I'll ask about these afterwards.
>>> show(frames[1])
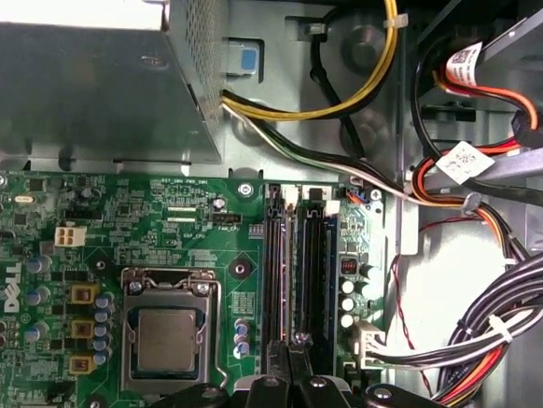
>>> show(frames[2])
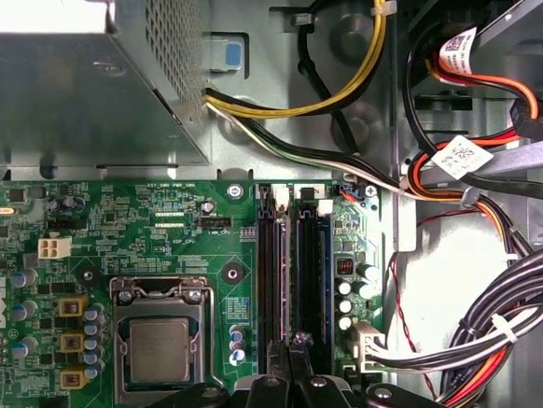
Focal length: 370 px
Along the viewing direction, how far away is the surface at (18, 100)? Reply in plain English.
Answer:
Approximately 3.3 inches.
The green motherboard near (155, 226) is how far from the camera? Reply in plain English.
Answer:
7.6 inches, roughly.
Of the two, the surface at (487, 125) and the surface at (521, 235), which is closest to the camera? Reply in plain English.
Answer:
The surface at (521, 235) is nearer.
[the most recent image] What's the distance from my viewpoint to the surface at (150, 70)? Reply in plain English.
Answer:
3.0 inches.
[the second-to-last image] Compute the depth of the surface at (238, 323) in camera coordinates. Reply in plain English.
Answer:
Depth: 7.8 inches.
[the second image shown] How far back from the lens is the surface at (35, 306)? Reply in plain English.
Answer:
7.3 inches or so.
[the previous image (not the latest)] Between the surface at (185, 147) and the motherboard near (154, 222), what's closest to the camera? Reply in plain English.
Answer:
The surface at (185, 147) is closer.
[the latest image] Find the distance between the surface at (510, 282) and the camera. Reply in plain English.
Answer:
Roughly 6.0 inches.
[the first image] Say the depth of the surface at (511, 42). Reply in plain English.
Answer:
About 5.5 inches from the camera.
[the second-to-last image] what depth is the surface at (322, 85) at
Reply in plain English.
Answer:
Estimated at 8.7 inches.
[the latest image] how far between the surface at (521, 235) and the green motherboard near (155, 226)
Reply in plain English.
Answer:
I get 6.9 inches.
